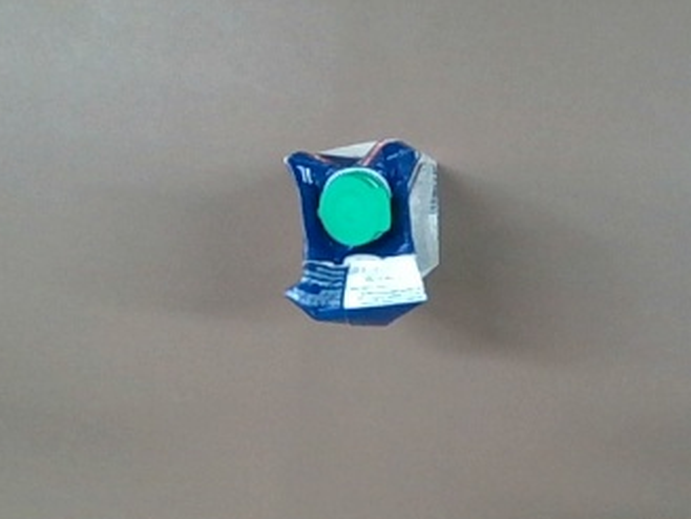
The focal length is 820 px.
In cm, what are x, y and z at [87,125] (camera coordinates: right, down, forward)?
(-17.7, -9.1, 57.1)

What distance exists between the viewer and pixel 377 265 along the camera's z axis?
1.190 feet

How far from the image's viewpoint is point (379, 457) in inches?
22.23

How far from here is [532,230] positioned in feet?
1.758

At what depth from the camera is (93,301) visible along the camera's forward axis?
1.912 feet

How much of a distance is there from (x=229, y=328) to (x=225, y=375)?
0.034 meters

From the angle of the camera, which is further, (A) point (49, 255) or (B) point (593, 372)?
(A) point (49, 255)

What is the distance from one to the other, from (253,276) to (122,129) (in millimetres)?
134

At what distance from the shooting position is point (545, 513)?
552 millimetres

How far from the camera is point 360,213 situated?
355 millimetres

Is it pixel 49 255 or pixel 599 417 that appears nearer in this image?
pixel 599 417

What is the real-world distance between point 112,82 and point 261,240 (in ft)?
0.481

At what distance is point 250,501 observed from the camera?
581 mm

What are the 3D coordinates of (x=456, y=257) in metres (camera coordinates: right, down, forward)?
(0.075, -0.001, 0.544)

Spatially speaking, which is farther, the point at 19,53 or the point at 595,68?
the point at 19,53

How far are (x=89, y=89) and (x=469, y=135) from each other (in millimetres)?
260

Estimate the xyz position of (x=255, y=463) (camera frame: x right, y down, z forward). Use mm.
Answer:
(-65, 146, 578)

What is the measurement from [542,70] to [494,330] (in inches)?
6.78

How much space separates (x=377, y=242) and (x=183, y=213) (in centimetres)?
24.0

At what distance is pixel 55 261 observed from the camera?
58.4cm

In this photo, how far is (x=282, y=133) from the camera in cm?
55.3
